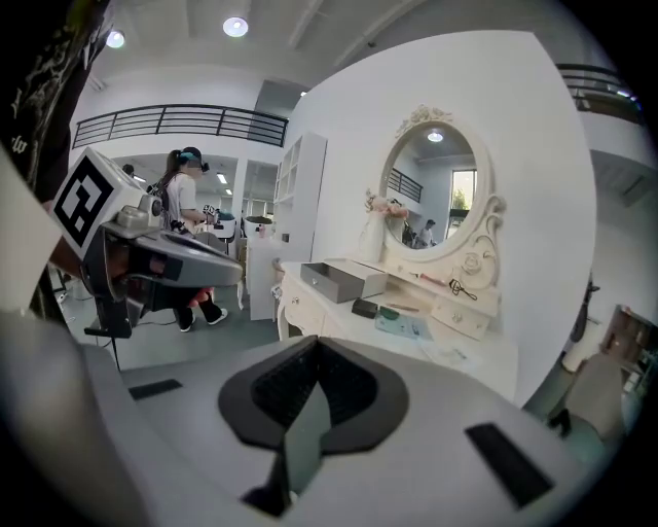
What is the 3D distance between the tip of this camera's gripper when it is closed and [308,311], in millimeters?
467

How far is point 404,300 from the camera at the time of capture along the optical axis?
0.531 m

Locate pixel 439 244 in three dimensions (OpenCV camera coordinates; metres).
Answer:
(0.430, -0.069, 0.492)

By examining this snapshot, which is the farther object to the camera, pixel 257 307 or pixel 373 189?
pixel 257 307

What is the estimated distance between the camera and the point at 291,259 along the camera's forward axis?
4.812 ft

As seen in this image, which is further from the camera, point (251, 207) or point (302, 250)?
point (251, 207)

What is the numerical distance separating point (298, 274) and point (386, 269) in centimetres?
37.4

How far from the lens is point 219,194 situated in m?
3.655

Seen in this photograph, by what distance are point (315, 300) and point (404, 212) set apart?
58.0cm

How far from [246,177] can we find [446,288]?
13.424ft

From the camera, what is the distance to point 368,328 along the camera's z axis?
340 mm

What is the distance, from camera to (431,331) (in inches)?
13.13

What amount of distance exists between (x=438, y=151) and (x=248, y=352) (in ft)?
2.771

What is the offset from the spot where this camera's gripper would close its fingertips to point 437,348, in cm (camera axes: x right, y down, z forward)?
(26.0, 13.5, 16.5)

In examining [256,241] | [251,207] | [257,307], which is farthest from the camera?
[251,207]

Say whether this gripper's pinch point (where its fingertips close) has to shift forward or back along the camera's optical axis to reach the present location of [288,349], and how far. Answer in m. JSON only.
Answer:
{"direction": "back", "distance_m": 0.019}

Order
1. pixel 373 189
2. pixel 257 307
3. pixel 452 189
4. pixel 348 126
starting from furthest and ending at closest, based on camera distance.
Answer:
pixel 257 307
pixel 348 126
pixel 373 189
pixel 452 189

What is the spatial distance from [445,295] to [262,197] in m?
4.050

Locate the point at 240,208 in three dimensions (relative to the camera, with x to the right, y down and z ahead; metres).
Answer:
(-1.755, -1.163, 2.979)

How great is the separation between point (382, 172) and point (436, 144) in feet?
0.948

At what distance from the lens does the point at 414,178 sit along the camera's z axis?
0.606 meters

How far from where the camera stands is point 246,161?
108.74 inches

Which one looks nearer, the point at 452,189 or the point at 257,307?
the point at 452,189

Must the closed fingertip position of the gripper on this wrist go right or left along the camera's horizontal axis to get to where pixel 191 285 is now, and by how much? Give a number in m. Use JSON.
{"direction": "left", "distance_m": 0.107}

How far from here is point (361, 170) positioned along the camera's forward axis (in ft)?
2.904

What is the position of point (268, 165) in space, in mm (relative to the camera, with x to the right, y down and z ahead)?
(-1203, -2190, 3039)

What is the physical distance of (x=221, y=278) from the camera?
0.131 m
